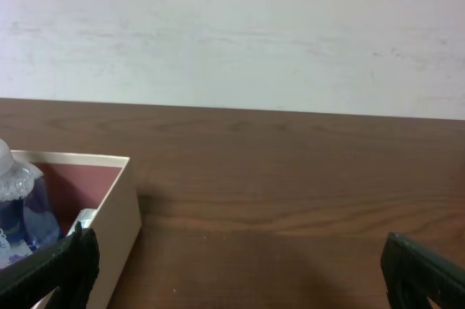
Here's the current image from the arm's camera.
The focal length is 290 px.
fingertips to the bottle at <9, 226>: 227 mm
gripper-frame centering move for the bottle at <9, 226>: left by 184 mm / down by 79 mm
